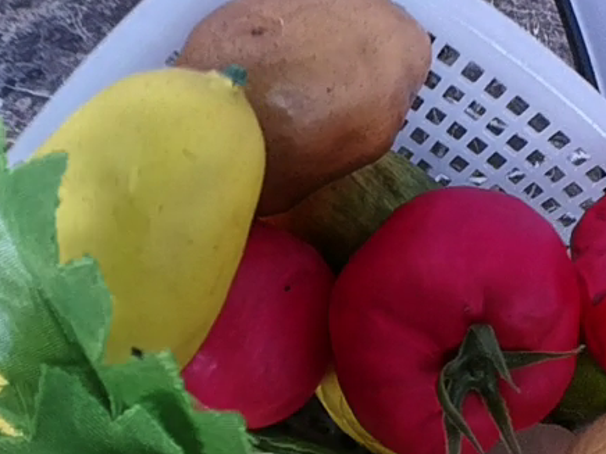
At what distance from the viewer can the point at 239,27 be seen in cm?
12.4

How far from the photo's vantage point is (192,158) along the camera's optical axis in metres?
0.088

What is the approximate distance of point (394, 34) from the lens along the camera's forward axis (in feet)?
0.432

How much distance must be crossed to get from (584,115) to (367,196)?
8.7 cm

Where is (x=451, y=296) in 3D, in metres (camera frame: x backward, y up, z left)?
(-0.115, -0.017, -0.037)

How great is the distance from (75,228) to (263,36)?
0.075m

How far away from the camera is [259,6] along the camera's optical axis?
0.125 m

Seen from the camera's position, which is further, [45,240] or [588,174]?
[588,174]

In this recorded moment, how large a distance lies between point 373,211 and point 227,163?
83 mm

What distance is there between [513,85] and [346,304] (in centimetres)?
9.9

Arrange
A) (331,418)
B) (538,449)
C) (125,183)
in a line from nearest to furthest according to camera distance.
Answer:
(125,183) → (538,449) → (331,418)

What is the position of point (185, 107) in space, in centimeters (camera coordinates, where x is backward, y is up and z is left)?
(-8.9, 2.4, 2.3)

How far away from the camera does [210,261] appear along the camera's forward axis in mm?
93

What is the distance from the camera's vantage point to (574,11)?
1.089 ft

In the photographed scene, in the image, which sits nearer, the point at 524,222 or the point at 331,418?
the point at 524,222

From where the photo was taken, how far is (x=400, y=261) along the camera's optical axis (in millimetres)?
122

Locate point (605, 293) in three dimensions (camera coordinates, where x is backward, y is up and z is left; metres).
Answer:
(-0.123, -0.018, -0.091)

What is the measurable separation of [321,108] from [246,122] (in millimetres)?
33

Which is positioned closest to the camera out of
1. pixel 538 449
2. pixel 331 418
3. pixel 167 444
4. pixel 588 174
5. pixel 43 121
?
pixel 167 444

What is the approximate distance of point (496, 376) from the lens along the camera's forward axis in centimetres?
11.3

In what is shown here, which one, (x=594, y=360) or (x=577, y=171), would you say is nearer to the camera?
(x=594, y=360)

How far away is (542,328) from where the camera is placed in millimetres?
113

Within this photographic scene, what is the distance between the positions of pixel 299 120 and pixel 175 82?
0.041 meters
